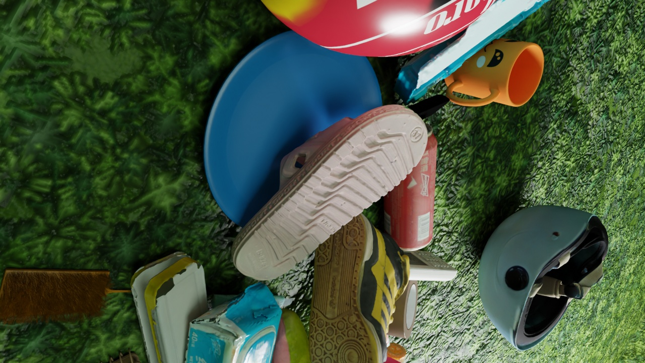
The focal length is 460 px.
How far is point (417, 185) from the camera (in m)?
0.574
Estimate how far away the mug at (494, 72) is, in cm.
59.5
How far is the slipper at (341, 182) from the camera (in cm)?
47.8
